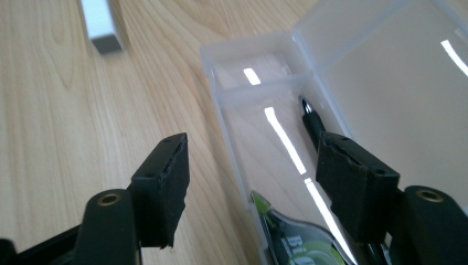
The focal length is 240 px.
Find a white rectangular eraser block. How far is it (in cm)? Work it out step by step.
Position in the image: (103, 34)
Opposite edges: (86, 29), (113, 21)
Apparent size = √((113 - 86)² + (29 - 21)²) = 28 px
Real size ≈ 2.0 cm
Depth = focal length · real size / apparent size = 240 · 2.0 / 28 = 17.1 cm
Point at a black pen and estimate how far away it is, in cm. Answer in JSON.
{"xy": [310, 118], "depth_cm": 16.0}
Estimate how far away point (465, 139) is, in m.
0.165
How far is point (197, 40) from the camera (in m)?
0.202
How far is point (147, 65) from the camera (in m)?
0.189
